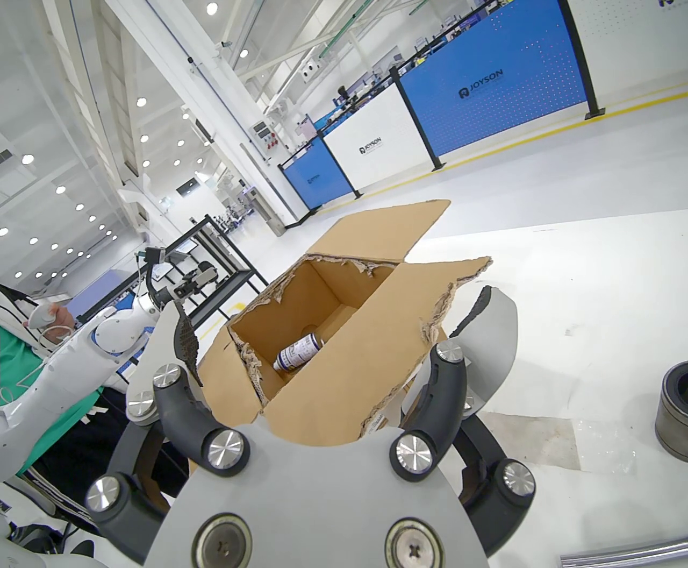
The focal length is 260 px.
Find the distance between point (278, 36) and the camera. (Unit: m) I'd say 4.24 metres.
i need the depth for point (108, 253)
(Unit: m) I'd say 5.73 metres.
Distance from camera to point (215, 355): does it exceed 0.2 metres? yes
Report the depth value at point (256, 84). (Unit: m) Looks like 5.24 metres.
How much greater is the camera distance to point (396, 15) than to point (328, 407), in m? My estimate is 3.12 metres.
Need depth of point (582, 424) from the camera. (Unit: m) Depth: 0.22 metres.
